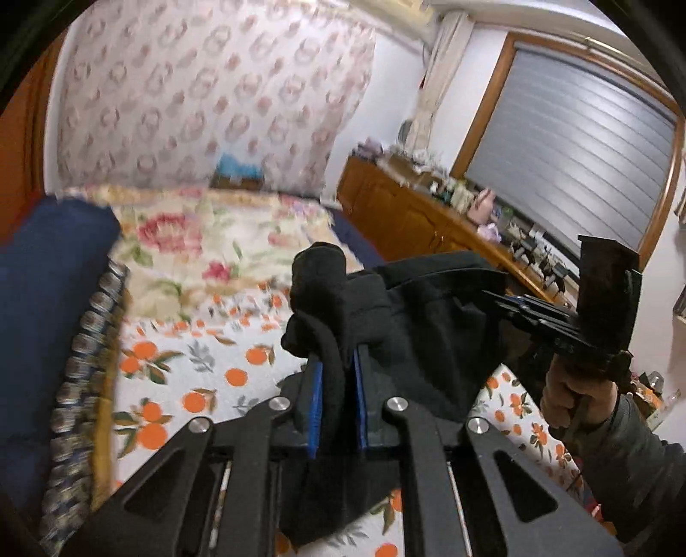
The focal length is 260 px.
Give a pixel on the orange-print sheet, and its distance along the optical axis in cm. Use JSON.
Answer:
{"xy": [206, 369], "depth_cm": 22.5}

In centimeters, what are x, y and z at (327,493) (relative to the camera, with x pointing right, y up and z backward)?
(-0.8, -11.5, -11.2)

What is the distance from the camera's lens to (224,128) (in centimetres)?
145.5

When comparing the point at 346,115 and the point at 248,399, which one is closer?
the point at 248,399

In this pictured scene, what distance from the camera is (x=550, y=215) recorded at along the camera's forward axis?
123.3 cm

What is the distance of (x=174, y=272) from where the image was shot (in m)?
0.653

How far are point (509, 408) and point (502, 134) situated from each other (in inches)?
74.81

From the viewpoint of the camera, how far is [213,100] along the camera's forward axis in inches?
50.28

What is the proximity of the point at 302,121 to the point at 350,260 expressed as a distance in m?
1.311

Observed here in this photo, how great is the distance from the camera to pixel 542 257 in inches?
46.78

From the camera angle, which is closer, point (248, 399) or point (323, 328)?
point (323, 328)

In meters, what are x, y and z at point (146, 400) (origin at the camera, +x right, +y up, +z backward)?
(-0.174, -0.104, -0.171)

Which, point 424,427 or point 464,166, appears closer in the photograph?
point 424,427

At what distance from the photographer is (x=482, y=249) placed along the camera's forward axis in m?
1.219

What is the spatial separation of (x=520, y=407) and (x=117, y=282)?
0.551 m

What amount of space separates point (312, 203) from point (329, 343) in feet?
4.509

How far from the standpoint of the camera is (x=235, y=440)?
0.062 m

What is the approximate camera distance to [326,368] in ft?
0.391
